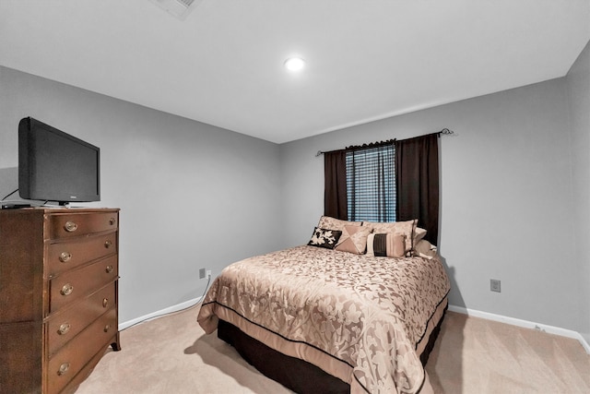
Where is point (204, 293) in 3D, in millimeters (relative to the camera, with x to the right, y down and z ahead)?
(-1212, 1292, 3336)

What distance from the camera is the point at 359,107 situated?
2.97 m

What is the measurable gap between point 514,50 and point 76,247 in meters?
3.37

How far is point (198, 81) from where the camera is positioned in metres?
2.30

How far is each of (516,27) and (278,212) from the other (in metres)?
3.63

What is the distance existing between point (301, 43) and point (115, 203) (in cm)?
232

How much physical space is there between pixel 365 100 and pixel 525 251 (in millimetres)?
2202

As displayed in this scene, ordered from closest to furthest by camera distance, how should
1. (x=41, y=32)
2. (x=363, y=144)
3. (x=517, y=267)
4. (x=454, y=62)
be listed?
(x=41, y=32), (x=454, y=62), (x=517, y=267), (x=363, y=144)

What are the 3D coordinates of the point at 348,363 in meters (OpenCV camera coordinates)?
(0.30, 0.91, 1.38)

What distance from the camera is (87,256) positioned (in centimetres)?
168

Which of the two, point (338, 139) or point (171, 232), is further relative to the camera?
point (338, 139)

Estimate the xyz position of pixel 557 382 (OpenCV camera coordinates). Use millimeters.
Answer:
(1751, 1237, 1668)

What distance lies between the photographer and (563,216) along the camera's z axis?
229 cm

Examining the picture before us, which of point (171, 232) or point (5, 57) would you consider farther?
point (171, 232)

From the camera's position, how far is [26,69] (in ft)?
6.70

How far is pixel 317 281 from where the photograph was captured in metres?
1.77

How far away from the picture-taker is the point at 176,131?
10.2 feet

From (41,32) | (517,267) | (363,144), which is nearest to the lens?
(41,32)

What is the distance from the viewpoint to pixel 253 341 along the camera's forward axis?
75.3 inches

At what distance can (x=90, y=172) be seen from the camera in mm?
2109

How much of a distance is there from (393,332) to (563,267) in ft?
7.09

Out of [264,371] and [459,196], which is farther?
[459,196]

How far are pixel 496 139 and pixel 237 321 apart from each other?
3074mm
